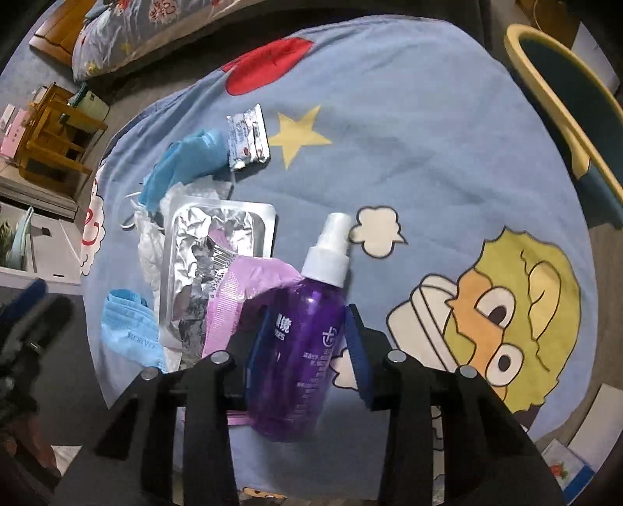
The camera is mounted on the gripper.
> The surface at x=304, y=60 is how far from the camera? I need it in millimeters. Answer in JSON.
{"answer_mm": 162}
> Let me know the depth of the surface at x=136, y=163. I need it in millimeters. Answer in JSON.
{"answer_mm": 203}
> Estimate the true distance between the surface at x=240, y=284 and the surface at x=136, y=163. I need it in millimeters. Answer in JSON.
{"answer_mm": 217}
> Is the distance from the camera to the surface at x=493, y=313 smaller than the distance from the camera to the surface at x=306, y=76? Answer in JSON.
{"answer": true}
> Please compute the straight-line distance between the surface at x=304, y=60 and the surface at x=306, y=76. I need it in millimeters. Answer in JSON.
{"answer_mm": 25}
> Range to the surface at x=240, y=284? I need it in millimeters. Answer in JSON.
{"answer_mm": 112}
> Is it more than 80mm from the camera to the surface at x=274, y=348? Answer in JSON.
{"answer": true}
